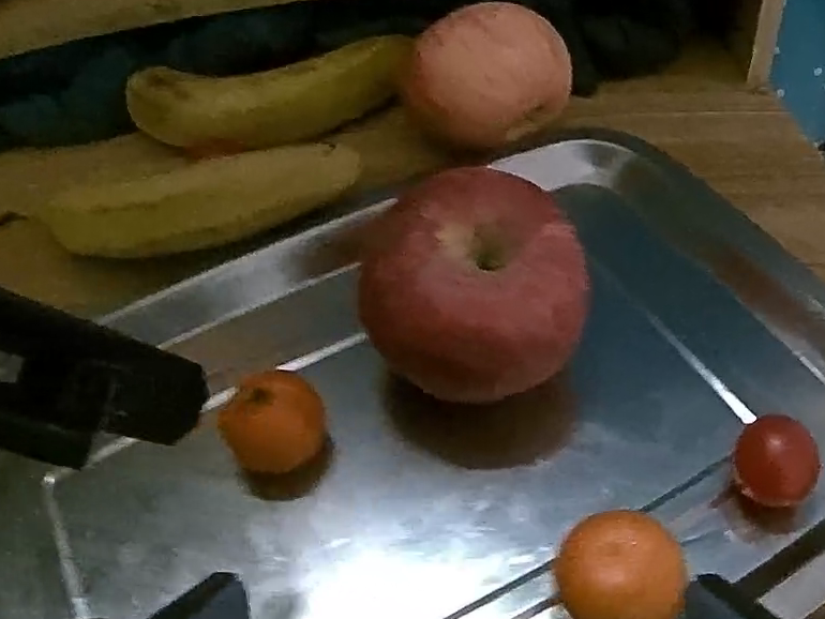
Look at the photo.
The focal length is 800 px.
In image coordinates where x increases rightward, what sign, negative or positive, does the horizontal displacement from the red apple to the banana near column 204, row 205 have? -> Negative
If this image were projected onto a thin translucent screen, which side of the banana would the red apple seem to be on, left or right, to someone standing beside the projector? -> Right
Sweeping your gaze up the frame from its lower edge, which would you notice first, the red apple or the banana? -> The red apple
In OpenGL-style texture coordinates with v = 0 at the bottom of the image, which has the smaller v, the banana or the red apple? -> The red apple
